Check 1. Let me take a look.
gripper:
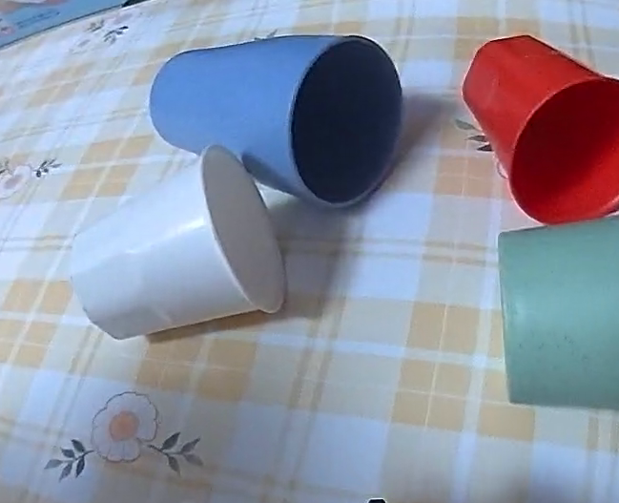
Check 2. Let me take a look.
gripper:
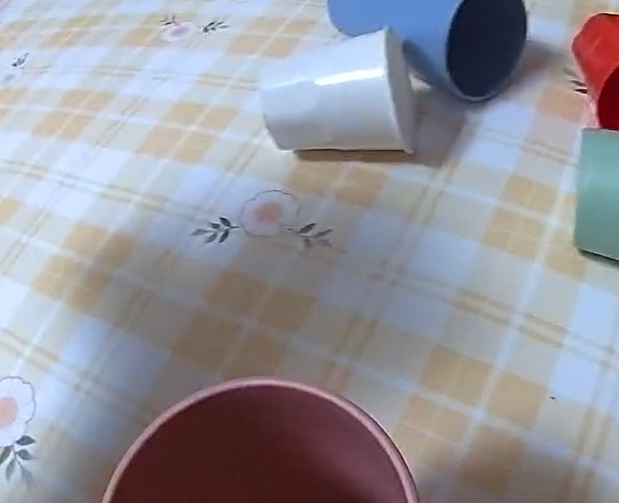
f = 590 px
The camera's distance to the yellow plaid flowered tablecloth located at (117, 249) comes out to 298 mm.
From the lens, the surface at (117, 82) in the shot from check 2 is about 398 mm away.
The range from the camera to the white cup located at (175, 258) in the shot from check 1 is 191 mm.
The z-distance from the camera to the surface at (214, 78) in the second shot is 372 mm.
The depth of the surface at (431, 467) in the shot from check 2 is 202 mm.
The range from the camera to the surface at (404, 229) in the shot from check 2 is 269 mm.
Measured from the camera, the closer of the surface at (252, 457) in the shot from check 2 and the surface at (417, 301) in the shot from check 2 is the surface at (252, 457) in the shot from check 2.
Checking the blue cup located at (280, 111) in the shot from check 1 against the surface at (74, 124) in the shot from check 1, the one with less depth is the blue cup located at (280, 111) in the shot from check 1.
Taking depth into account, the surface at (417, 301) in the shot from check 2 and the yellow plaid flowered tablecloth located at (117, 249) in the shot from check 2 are 155 mm apart.
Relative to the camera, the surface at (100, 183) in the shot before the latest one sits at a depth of 313 mm.
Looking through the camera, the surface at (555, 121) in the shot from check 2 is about 298 mm away.
